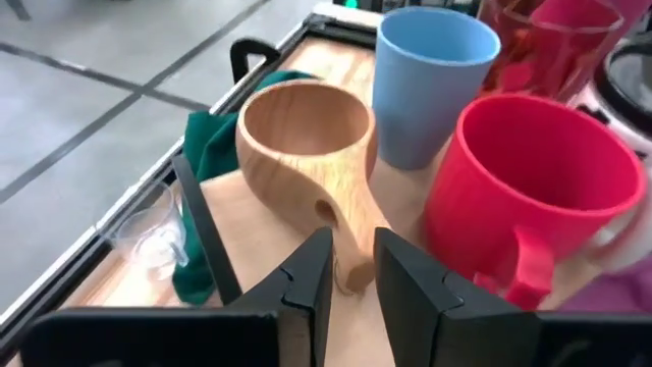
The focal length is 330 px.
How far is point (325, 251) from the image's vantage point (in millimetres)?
84

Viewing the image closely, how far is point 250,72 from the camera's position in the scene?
1.961 feet

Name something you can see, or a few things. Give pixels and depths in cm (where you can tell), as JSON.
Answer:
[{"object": "blue cup", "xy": [431, 75], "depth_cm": 19.4}, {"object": "tan wooden cup", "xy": [304, 135], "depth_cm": 25.6}, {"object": "clear glass cup", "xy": [153, 233]}, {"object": "red mug", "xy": [530, 194]}]

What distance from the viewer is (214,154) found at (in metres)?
0.430

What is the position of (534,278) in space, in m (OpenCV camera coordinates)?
(0.081, 0.036, 0.128)

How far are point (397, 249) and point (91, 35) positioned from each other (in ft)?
10.562

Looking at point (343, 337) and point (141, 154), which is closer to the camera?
point (343, 337)

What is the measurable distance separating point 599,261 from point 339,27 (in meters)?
0.695

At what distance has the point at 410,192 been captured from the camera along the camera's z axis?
0.257 m

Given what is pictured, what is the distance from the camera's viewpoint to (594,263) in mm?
191

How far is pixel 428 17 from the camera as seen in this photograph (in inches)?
9.24

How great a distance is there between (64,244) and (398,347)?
5.428 ft

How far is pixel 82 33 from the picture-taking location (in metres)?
2.479

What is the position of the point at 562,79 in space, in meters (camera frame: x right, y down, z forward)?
(0.161, -0.074, 0.224)

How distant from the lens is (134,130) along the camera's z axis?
1.793m

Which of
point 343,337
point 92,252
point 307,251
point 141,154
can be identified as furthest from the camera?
point 141,154

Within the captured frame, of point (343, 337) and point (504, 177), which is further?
point (504, 177)

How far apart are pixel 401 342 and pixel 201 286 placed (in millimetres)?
297
